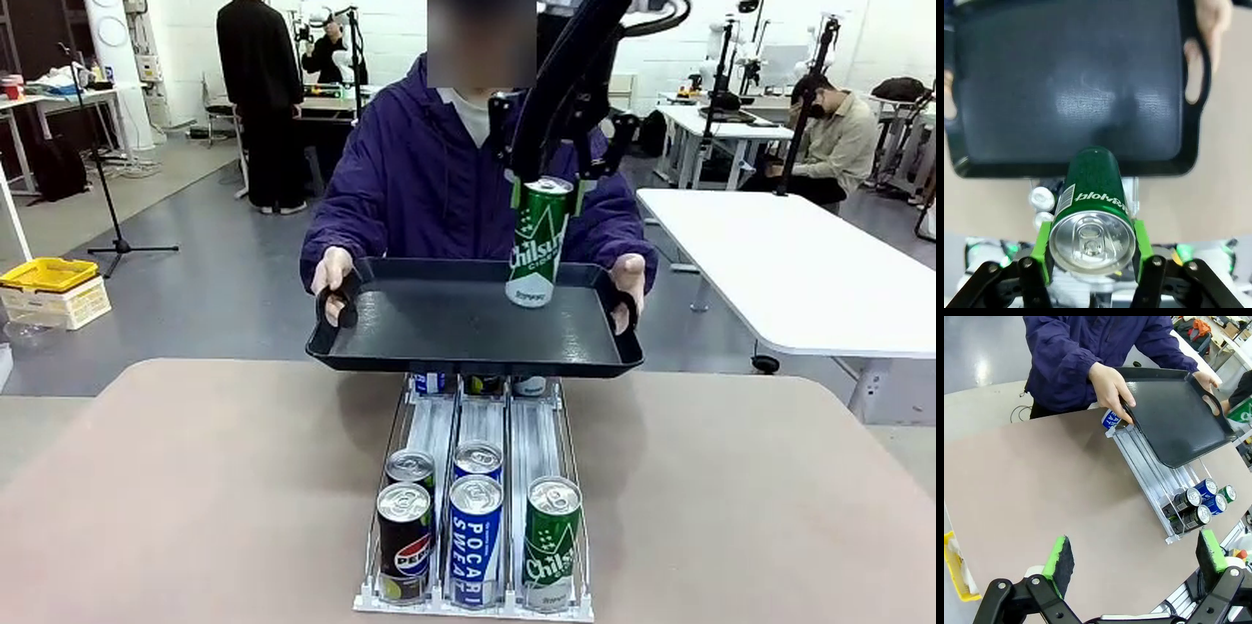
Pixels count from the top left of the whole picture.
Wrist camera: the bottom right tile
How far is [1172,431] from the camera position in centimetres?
55.6

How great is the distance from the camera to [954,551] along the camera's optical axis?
1.016m

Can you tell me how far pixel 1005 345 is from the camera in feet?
6.560

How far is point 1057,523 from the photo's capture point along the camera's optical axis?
524 mm

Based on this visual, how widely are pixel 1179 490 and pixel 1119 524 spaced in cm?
25.0

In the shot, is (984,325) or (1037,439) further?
(984,325)

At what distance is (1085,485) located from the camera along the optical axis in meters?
0.598

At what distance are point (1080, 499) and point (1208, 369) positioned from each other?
149.7cm

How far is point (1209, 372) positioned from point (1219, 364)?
2.241 metres

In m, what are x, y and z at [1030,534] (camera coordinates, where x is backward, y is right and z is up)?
(-0.487, -0.151, -0.141)

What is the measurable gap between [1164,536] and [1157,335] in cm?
67.0

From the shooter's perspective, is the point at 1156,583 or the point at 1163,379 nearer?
the point at 1156,583

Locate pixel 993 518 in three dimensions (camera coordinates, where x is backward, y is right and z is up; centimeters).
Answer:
(-47.1, -23.1, -10.3)

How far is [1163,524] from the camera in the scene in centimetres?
63.4

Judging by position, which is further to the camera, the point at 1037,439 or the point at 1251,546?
the point at 1251,546

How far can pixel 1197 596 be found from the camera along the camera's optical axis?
2.343 feet

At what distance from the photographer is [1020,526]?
486 millimetres

